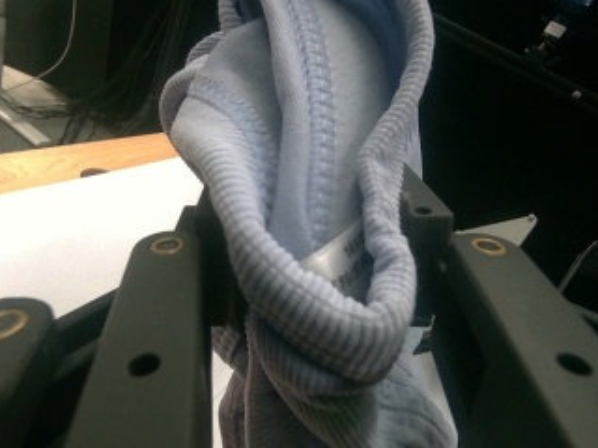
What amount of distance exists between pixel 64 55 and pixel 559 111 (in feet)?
6.238

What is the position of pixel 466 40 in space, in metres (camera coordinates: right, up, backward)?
(0.436, 0.481, -1.078)

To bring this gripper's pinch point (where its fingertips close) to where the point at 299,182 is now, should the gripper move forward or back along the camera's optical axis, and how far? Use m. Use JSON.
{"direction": "back", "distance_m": 0.026}

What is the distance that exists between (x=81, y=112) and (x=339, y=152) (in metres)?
2.198

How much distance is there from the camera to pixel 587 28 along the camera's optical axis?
100.7 centimetres

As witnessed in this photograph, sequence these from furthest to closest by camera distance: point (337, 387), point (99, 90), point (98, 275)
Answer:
1. point (99, 90)
2. point (98, 275)
3. point (337, 387)

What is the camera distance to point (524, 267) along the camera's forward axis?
0.240 ft

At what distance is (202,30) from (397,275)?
1.698 meters

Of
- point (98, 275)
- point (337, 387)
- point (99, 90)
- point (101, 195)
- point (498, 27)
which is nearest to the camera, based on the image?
point (337, 387)

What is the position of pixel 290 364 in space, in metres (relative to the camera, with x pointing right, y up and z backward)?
(-0.002, -0.025, -0.071)

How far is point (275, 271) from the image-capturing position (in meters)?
0.067

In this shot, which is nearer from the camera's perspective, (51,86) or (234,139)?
(234,139)

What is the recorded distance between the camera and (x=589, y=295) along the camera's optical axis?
109.9 cm

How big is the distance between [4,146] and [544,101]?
1882mm

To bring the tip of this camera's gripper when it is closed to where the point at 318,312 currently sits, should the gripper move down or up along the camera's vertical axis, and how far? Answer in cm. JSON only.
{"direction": "down", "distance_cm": 1.9}

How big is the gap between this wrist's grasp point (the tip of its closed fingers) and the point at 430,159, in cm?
115.9

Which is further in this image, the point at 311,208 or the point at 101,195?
the point at 101,195

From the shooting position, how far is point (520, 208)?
1.142 metres

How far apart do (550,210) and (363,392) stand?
123.5cm

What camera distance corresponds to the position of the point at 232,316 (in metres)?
0.083

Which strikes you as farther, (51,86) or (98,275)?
(51,86)

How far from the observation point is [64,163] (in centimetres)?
52.8

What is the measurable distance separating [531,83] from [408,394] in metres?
1.184

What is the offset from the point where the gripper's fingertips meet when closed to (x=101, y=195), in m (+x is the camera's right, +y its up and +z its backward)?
(-0.238, 0.030, -0.369)

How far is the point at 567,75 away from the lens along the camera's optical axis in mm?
1039

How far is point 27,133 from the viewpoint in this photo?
1670 millimetres

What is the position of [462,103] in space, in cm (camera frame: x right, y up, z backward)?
(44.1, 32.7, -111.9)
